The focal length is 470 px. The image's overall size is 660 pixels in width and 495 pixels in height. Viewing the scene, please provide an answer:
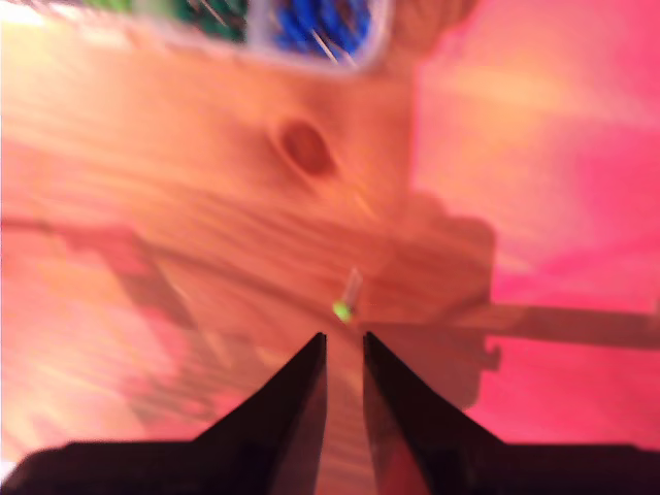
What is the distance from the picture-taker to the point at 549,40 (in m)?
0.105

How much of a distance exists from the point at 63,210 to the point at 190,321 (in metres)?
0.050

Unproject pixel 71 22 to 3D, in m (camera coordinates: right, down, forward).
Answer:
(-0.069, -0.059, 0.121)

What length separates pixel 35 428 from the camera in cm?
17.9

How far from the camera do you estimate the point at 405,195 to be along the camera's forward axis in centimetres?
12.3

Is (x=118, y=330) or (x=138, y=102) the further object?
(x=118, y=330)

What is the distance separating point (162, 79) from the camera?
0.402 feet

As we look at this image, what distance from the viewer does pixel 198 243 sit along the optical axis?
0.454 ft

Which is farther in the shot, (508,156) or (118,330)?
(118,330)

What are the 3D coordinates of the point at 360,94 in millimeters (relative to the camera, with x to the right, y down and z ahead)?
(6, -39, 116)

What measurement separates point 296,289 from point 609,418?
9.8 cm

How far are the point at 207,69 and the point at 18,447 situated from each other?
168 millimetres

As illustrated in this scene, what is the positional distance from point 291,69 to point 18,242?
0.344 feet

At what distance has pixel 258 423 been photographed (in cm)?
8.3

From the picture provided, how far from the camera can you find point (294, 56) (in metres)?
0.104

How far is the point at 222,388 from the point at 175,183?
0.229 feet

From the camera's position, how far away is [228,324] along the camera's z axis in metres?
0.147

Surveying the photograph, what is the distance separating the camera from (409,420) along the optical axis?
85 mm

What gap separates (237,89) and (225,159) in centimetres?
1.9

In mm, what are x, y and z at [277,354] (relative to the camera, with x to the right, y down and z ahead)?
(-19, 33, 148)

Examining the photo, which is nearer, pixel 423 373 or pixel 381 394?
pixel 381 394

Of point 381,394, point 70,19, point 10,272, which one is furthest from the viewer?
point 10,272

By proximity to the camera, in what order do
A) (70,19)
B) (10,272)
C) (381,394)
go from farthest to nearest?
1. (10,272)
2. (70,19)
3. (381,394)
